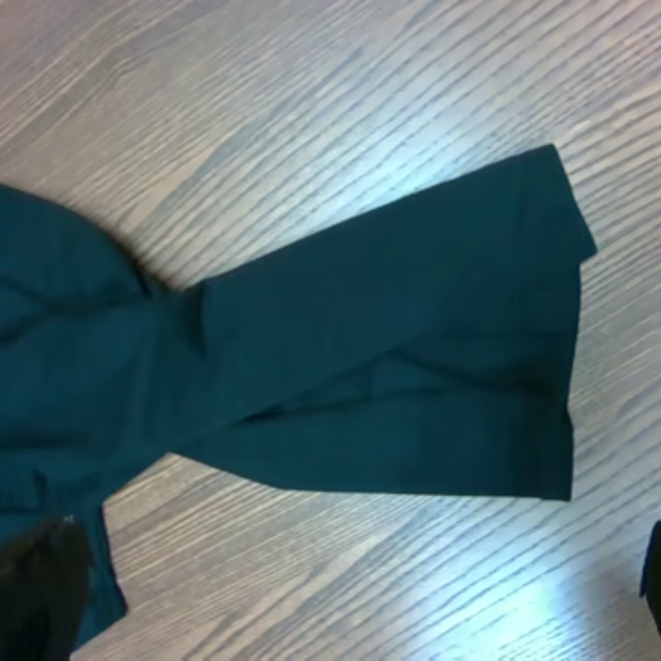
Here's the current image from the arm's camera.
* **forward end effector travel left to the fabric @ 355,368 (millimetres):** 278
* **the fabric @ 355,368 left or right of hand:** left
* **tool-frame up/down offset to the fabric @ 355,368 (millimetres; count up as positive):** -118
